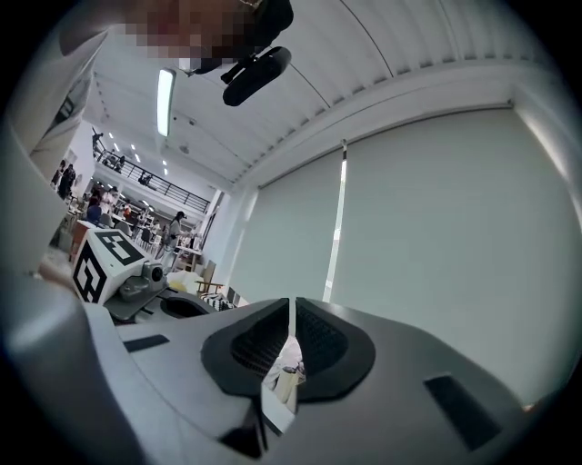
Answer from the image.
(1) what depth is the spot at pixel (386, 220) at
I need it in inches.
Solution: Roughly 31.6 inches
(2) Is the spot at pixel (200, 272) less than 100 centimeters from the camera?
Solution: Nope
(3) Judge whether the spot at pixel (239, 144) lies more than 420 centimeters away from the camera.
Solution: Nope
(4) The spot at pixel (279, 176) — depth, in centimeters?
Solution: Roughly 225.4 centimeters
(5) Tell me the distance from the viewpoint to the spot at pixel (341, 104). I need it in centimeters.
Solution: Roughly 112.5 centimeters
